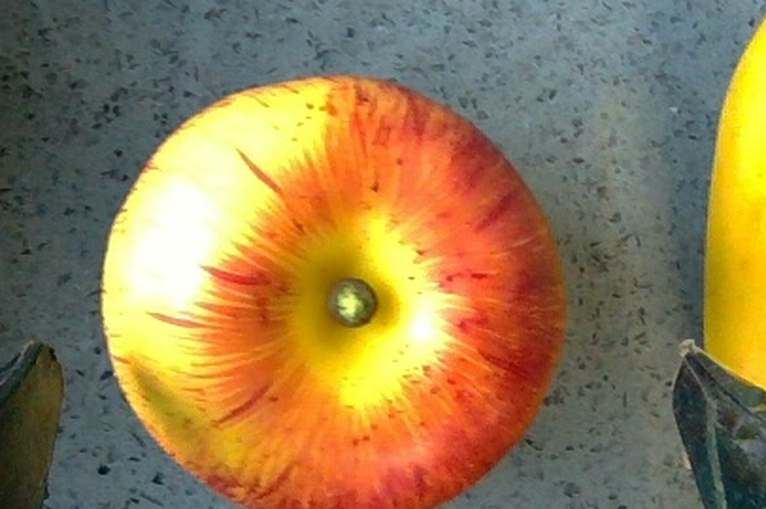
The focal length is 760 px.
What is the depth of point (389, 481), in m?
0.10
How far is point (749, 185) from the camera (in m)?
0.16
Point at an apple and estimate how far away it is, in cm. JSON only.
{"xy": [333, 298], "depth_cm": 10.6}
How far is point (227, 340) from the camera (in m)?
0.10
